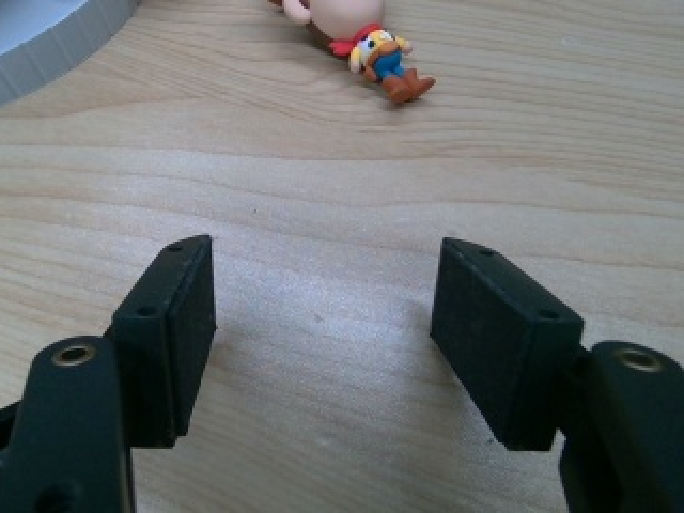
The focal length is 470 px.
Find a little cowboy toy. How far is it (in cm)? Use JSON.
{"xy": [375, 54], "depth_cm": 14.0}
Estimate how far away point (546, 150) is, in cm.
13.5
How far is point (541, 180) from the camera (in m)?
0.130
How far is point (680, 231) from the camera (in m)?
0.121
